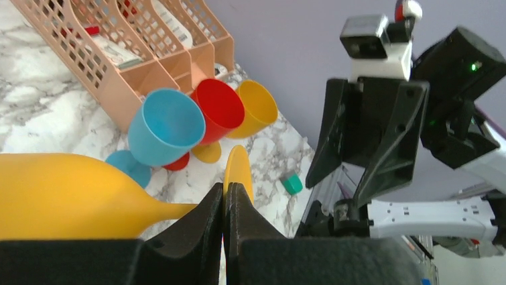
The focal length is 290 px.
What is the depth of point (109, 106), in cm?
46.6
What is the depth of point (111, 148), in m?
0.458
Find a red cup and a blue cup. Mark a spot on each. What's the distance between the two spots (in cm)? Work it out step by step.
Red cup: at (215, 96), depth ≈ 44.9 cm
Blue cup: at (167, 127), depth ≈ 40.3 cm
Difference across the image ≈ 8.0 cm
Depth difference = 44.9 - 40.3 = 4.6 cm
Distance = √(difference across the image² + depth difference²) = √(8.0² + 4.6²) = 9.2 cm
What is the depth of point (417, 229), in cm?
52.2
